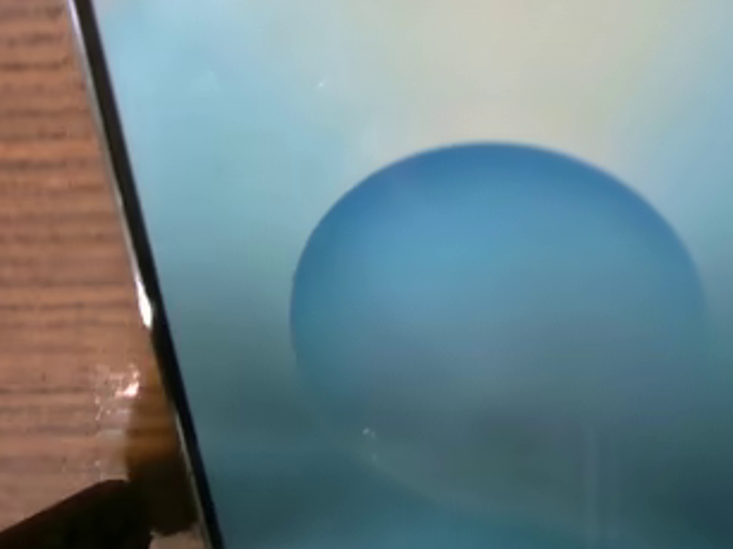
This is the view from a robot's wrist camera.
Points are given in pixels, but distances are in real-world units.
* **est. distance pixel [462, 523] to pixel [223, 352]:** 1.3 in
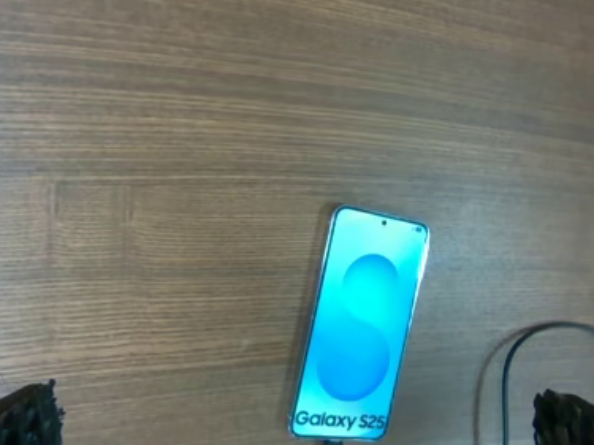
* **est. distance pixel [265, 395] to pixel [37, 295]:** 5.6 in
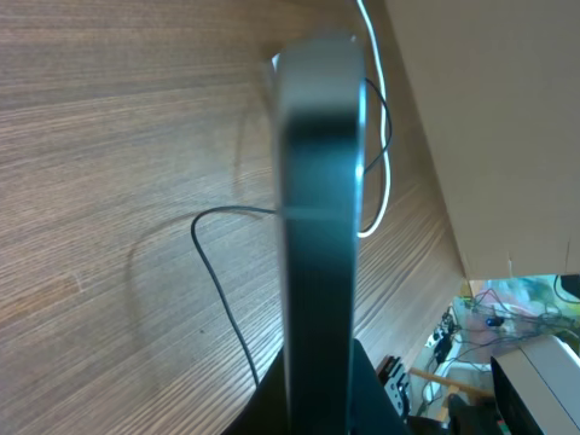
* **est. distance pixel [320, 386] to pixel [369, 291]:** 23.7 in
